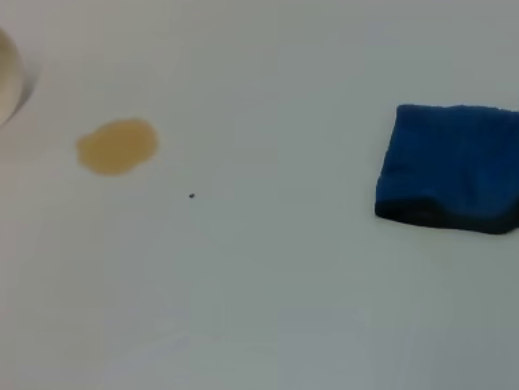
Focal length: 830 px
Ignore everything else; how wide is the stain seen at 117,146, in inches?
2.3 inches wide.
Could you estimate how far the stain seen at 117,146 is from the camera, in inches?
Its depth is about 24.5 inches.
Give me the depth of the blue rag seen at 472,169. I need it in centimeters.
That's 59.5 centimeters.
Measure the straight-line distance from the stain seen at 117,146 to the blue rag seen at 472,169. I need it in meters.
Around 0.264 meters.
